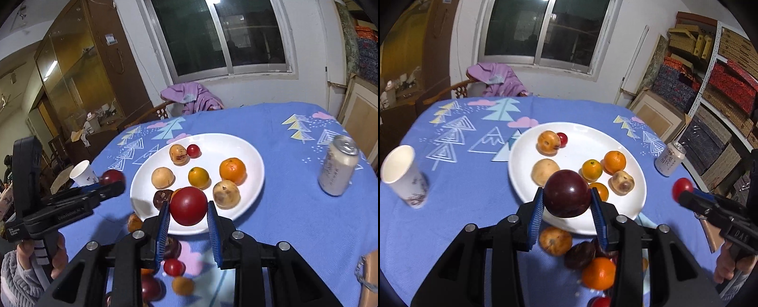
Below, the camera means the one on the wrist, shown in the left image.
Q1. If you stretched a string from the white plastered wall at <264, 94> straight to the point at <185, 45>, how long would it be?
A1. 33.1 in.

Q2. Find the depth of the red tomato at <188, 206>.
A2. 4.6 in.

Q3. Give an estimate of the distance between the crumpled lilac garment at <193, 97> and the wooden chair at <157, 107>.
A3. 12.1 in.

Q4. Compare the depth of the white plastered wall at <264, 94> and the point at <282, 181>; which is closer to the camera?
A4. The point at <282, 181>.

